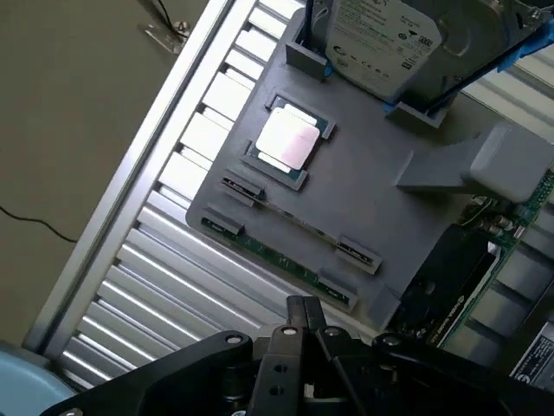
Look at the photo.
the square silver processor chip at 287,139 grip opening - 1.7in.
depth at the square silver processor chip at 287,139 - 10.8in.
